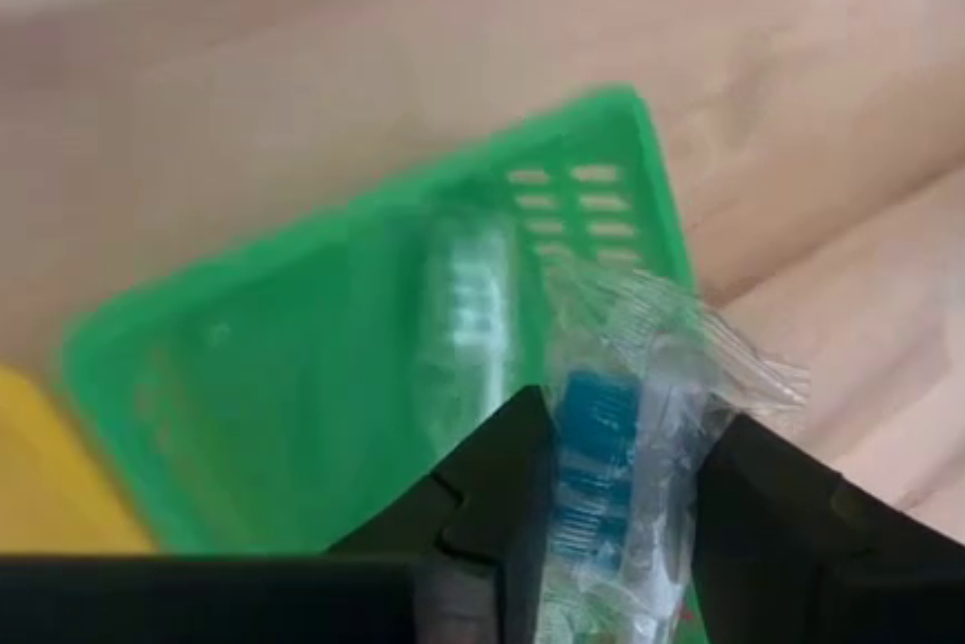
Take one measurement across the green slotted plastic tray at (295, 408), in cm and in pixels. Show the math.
Real size ≈ 11.5 cm
Opposite edges: (113, 468), (681, 225)
Apparent size = sqrt((681 - 113)^2 + (468 - 225)^2) = 618 px
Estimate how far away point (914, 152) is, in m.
0.292
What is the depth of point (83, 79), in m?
0.146
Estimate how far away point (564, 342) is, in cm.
9.9
